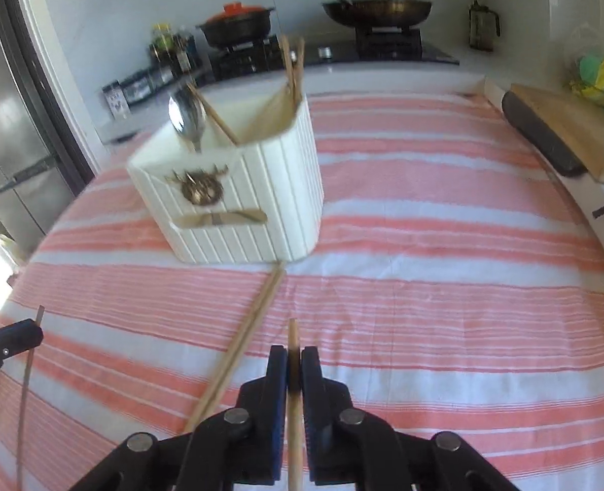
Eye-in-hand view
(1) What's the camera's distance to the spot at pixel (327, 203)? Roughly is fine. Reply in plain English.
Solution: 35 centimeters or so.
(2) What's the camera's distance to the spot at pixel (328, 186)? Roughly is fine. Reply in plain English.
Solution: 37 centimeters or so.
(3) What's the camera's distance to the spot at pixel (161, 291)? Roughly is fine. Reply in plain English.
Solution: 30 centimeters or so.
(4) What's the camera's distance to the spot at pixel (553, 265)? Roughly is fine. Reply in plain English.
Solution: 24 centimeters or so.
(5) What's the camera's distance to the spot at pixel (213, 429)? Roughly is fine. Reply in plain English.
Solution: 6 centimeters or so.
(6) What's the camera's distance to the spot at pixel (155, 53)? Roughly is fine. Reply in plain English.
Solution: 93 centimeters or so.
